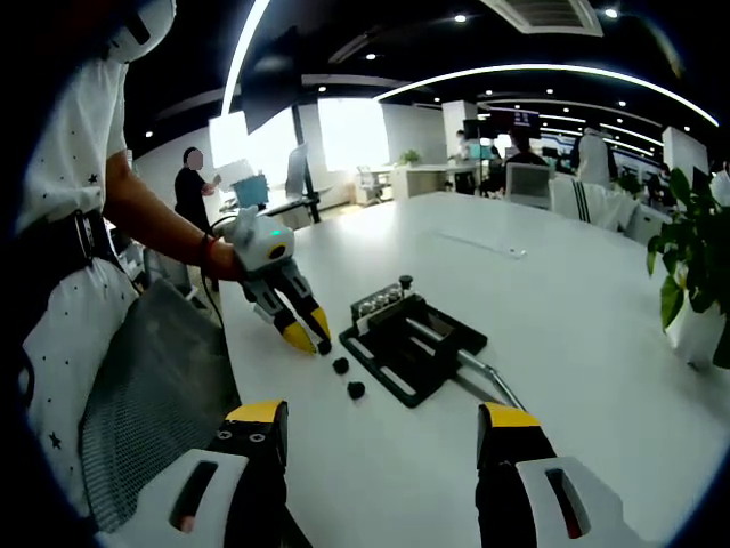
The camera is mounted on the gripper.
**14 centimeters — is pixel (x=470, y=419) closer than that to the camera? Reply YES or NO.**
NO

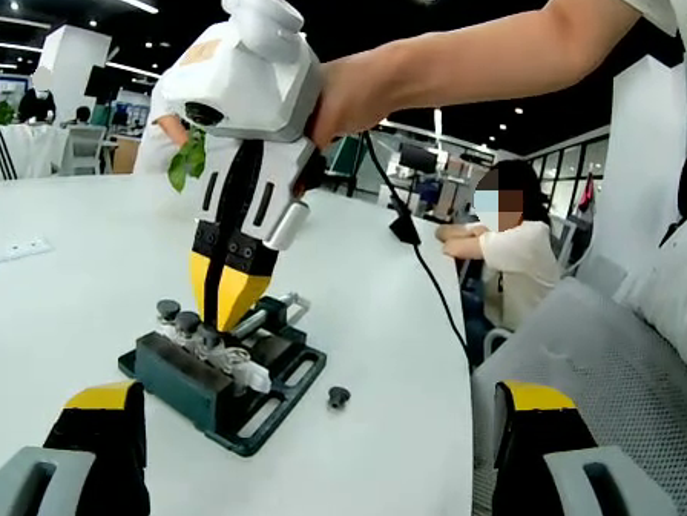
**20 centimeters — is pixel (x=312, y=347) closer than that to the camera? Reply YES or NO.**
NO

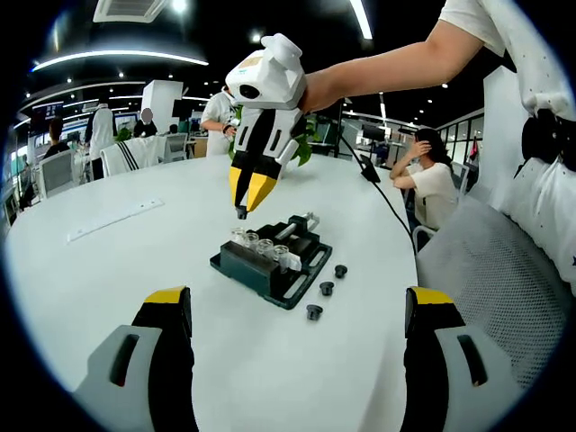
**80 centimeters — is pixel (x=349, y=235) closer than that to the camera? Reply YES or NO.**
YES

